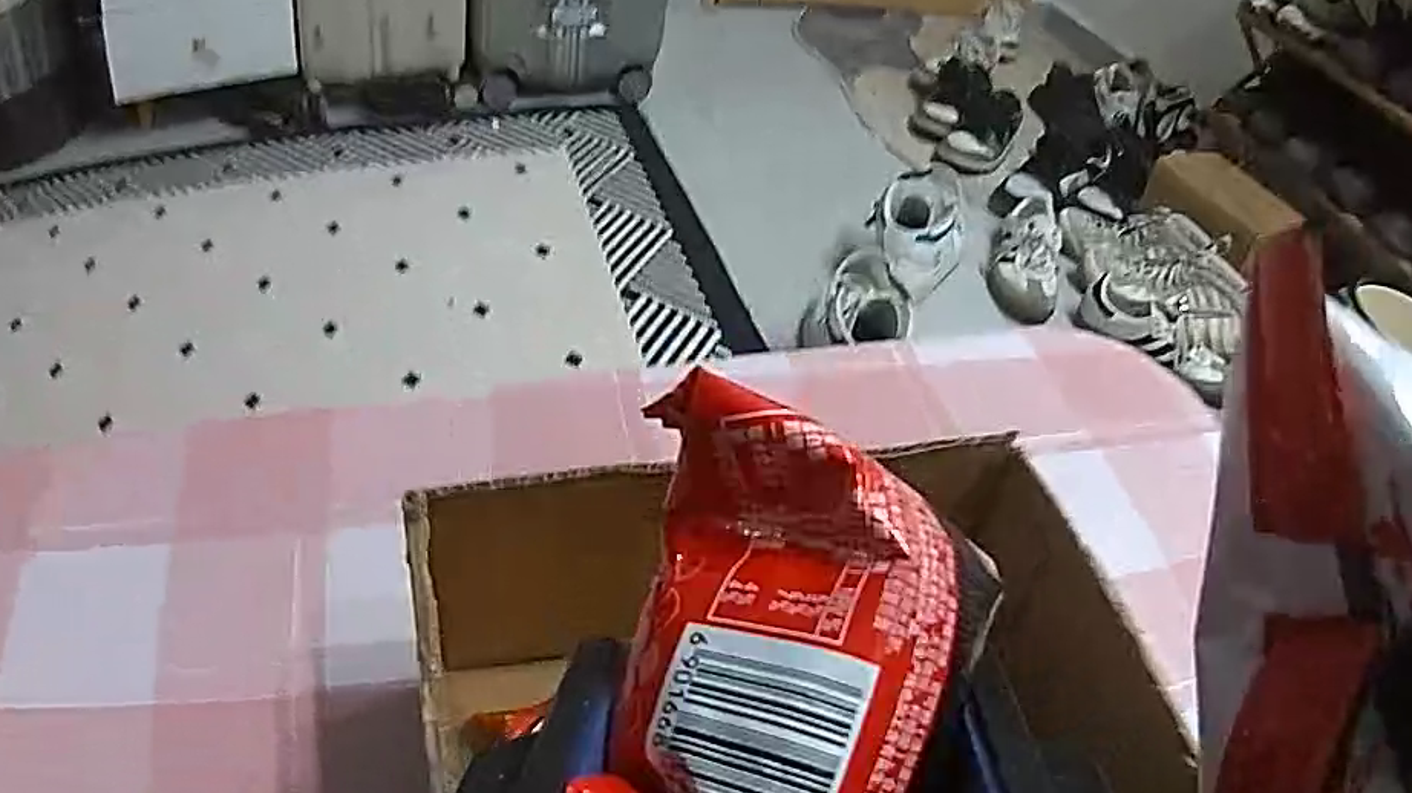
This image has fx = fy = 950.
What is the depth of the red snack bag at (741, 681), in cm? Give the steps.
True size ≈ 3.7 cm
Edge pixels: (630, 657), (934, 725)
Size in pixels = √((934 - 630)² + (725 - 657)²) = 312 px
Distance = focal length · true size / size in pixels = 950 · 3.7 / 312 = 11.3 cm
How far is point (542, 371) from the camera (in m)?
1.467
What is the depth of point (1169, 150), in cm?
207.6
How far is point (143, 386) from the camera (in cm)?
127.1
